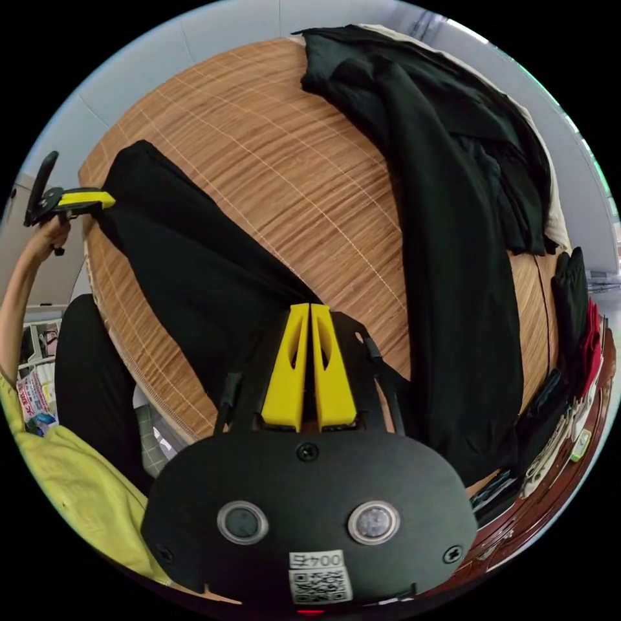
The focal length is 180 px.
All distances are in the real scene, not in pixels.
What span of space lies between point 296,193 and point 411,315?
0.197 meters

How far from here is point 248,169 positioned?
0.176 meters

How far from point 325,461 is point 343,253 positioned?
0.608ft

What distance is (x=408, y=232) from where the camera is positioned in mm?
182

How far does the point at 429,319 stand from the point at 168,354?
1.017 feet

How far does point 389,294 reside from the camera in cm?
19.5

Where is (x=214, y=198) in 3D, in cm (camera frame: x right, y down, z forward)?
(-12.2, -14.3, 17.5)

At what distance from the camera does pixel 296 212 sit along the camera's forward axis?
18.3 centimetres

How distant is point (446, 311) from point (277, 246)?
207 mm

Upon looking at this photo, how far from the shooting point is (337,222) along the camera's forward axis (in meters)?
0.186

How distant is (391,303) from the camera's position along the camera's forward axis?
19.5cm

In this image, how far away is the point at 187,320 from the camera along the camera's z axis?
176 mm

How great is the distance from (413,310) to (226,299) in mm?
209

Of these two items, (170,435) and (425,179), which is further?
(170,435)

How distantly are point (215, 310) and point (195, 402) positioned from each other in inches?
4.78

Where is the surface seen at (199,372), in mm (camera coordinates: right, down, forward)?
(-133, 67, 179)

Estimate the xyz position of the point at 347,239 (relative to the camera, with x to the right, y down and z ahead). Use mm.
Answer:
(38, -83, 188)

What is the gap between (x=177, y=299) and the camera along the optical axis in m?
0.174

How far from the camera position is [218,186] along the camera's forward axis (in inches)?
6.86
